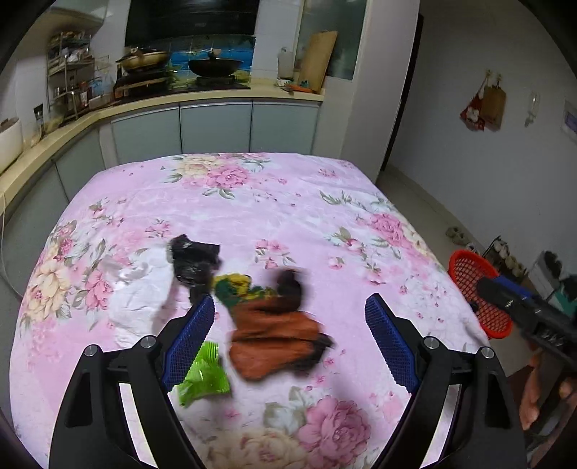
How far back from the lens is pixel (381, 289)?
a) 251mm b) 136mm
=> a)
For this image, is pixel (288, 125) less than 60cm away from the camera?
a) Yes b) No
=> b)
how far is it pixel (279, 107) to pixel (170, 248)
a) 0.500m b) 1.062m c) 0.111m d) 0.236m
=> b)
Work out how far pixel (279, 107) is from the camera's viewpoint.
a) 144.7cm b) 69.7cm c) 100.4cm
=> c)
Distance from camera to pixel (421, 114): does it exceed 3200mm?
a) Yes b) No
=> b)
